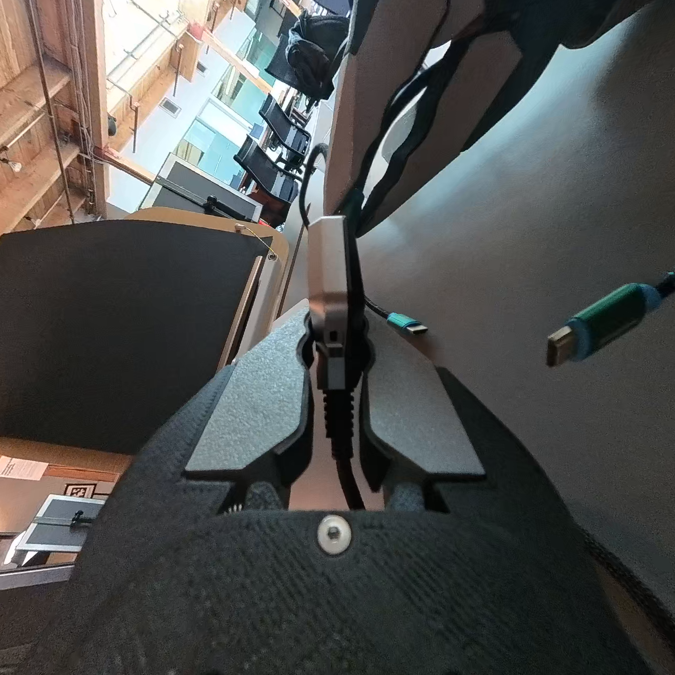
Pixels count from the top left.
From the viewpoint of this photo, the switch at pixel (328,292) is 3.5 inches away.
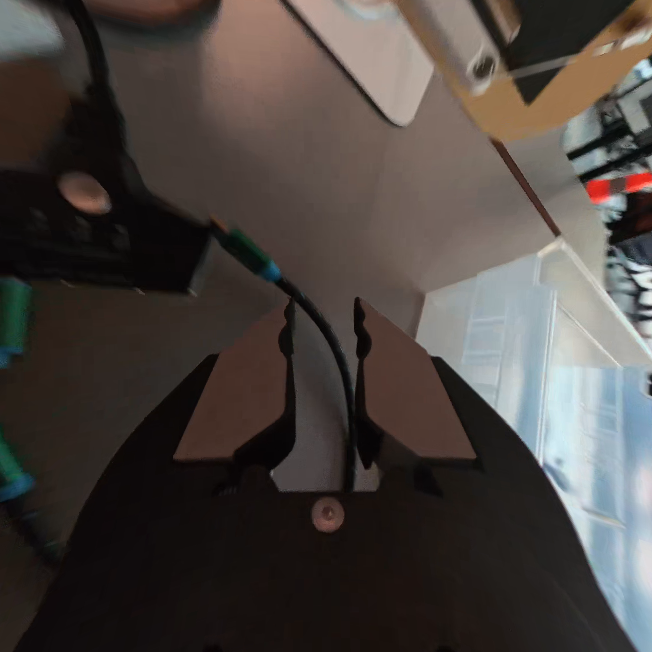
From the viewpoint of this photo, the surface at (251,315) is 6.6 inches away.
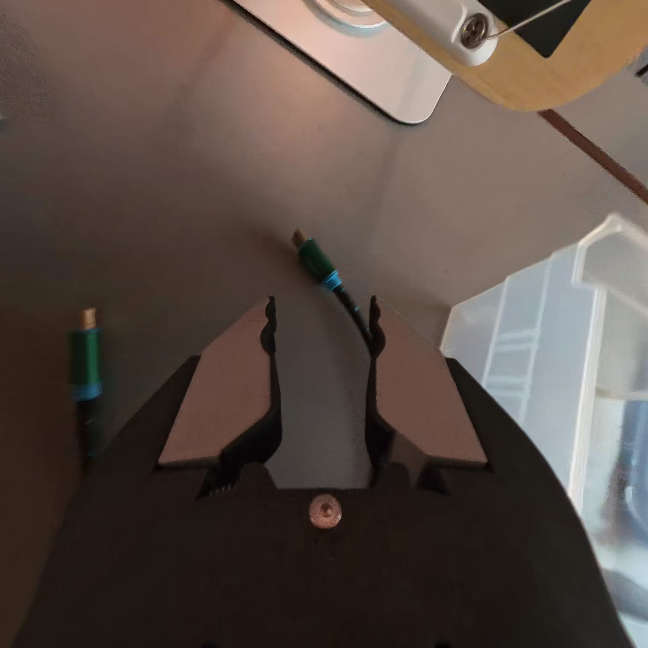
From the viewpoint of this photo, the green plug at pixel (314,257) is 6.6 inches away.
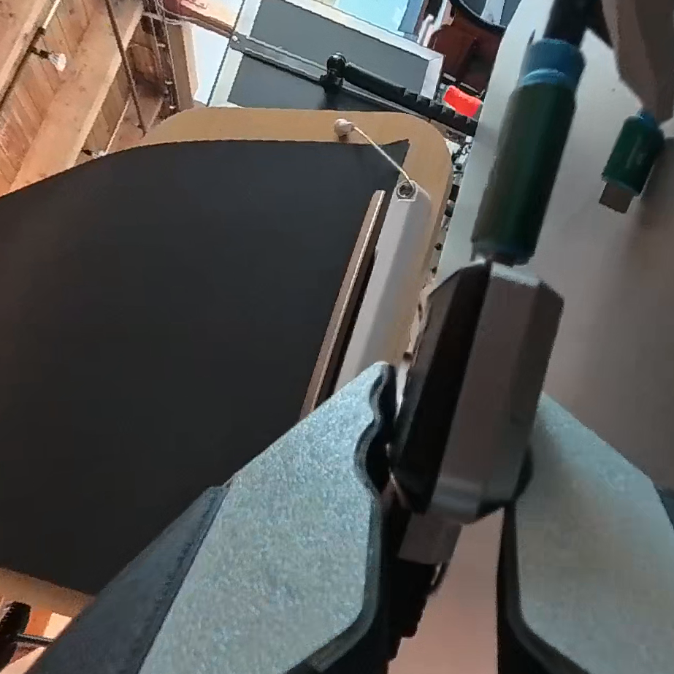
From the viewpoint of this photo, the black panel at pixel (123,357) is 15.2 inches away.
